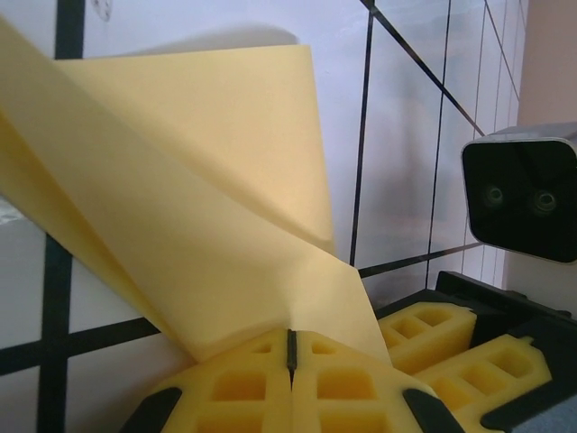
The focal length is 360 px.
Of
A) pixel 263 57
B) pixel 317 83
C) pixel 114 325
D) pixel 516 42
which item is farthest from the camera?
pixel 516 42

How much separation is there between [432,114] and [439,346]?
0.132 metres

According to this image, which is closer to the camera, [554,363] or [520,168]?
[554,363]

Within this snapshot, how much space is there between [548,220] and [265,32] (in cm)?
10.7

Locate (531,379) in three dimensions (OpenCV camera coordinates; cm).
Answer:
(6.3, 4.1, 9.0)

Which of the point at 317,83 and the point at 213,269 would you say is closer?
the point at 213,269

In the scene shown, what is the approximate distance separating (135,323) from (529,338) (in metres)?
0.110

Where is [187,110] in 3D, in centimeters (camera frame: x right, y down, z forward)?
(-2.0, -2.2, 7.1)

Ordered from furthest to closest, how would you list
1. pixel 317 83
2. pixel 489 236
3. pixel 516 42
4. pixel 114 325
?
pixel 516 42
pixel 489 236
pixel 317 83
pixel 114 325

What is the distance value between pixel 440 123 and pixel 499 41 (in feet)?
0.717

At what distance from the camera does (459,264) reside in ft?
0.927

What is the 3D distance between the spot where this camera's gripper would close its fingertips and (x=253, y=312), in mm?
19

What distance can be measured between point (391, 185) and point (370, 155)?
2.6 centimetres

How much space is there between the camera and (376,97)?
0.139 meters

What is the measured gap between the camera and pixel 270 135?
9.0cm

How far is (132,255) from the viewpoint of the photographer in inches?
2.48

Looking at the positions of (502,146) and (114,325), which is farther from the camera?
(502,146)

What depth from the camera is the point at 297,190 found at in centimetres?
10.0

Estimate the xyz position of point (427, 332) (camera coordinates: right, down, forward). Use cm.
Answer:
(4.7, 3.8, 11.9)

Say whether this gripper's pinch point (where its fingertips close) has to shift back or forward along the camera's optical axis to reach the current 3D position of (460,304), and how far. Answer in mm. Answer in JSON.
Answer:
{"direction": "forward", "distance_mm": 41}

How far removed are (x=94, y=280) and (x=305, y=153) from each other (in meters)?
0.063

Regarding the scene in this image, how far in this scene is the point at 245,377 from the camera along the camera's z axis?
7.2 centimetres

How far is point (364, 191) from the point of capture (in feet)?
0.453

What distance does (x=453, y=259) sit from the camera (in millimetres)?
267

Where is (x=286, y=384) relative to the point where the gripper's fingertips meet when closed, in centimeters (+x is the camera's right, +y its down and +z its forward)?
(-0.2, -0.4, -2.8)

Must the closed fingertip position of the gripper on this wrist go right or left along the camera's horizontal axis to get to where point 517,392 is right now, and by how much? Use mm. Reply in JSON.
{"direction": "right", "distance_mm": 55}

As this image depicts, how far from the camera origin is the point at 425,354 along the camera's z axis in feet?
0.374
